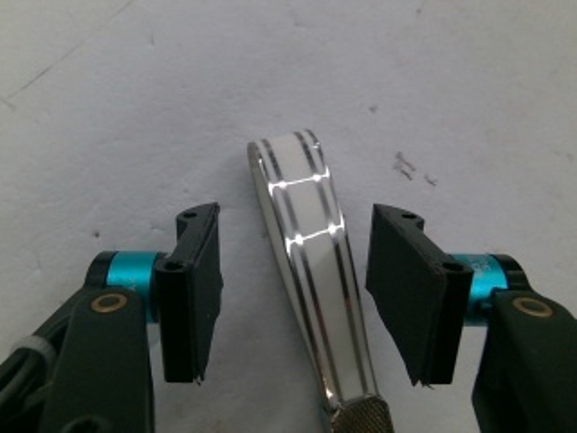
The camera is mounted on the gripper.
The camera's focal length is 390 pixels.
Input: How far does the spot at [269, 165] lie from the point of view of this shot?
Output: About 9.9 cm
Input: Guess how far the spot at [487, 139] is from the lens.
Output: About 13.5 cm
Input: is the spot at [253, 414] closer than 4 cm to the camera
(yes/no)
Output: No
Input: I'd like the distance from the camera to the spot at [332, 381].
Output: About 10.0 cm
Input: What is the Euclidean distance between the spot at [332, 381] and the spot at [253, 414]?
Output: About 2.4 cm
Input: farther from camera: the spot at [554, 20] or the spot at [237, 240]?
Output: The spot at [554, 20]
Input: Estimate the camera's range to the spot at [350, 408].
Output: About 10.0 cm
